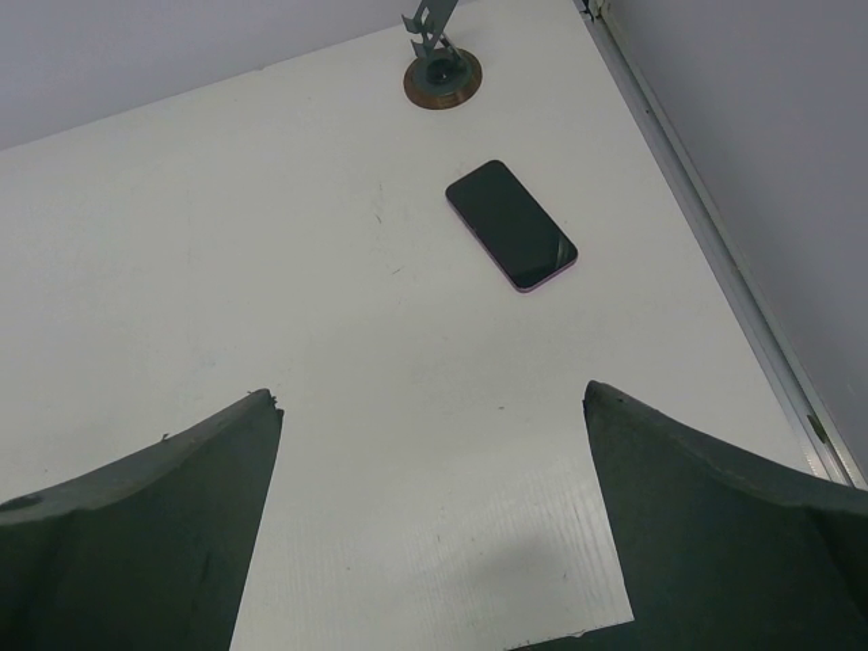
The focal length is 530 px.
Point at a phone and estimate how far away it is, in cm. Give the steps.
Position in the image: (510, 224)
Edges: (483, 246), (537, 204)
Apparent span = √((537 − 483)² + (246 − 204)²) = 68 px
Real span ≈ 7.0 cm
Depth = focal length × real span ÷ apparent span = 530 × 7.0 ÷ 68 = 54.6 cm
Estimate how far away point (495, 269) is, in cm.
51.7
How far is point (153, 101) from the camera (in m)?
0.696
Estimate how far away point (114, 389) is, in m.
0.534
